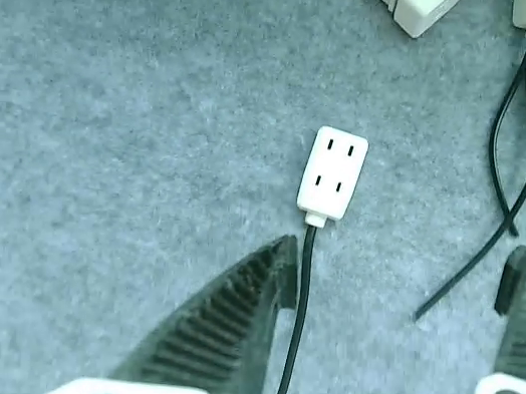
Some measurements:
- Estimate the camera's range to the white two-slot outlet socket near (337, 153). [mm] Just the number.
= 255
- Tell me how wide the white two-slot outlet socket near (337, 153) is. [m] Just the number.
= 0.030
